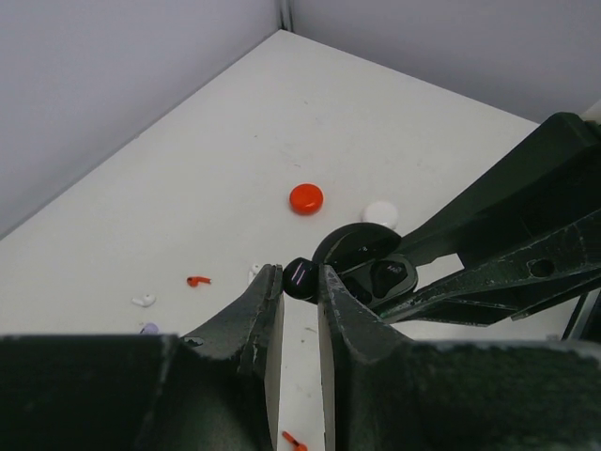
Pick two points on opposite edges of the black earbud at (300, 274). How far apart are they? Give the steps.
Real span ≈ 1.6 cm
Edge pixels: (299, 299), (301, 258)
Span in the image = sqrt((301 - 299)^2 + (299 - 258)^2) = 41 px
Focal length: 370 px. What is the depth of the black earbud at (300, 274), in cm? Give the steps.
Depth = focal length * real span / span in the image = 370 * 1.6 / 41 = 14.4 cm
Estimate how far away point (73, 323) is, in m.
0.476
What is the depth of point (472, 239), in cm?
20.4
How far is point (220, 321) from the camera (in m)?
0.088
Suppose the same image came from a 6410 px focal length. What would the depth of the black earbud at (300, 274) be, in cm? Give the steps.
Depth = focal length * real span / span in the image = 6410 * 1.6 / 41 = 250.1 cm
